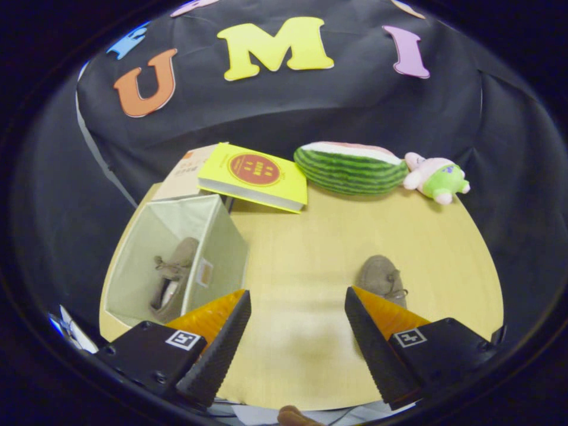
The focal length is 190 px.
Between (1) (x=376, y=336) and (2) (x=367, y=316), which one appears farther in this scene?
(2) (x=367, y=316)

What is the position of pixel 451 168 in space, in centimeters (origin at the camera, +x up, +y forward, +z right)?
(13.6, 34.3, 41.8)

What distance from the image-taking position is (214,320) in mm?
94

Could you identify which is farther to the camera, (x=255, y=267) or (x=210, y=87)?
(x=210, y=87)

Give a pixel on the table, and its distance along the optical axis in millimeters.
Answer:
[313, 236], 420 millimeters

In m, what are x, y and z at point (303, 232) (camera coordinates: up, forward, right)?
(-0.051, 0.432, 0.044)

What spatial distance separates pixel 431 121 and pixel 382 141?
25.9 cm

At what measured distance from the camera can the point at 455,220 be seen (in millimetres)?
392

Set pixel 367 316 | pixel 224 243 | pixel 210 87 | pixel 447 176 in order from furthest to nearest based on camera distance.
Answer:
pixel 210 87 > pixel 447 176 > pixel 224 243 > pixel 367 316

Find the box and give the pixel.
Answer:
(223,251)

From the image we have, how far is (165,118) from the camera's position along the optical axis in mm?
561

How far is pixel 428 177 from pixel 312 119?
430 mm

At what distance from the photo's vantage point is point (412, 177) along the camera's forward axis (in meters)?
0.440

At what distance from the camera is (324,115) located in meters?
0.581

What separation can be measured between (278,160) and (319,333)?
1.664ft

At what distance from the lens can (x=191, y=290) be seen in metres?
0.198

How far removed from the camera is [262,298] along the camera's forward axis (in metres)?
0.330

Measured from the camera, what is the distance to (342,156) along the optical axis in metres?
0.414

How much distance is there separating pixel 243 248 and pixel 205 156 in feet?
1.227
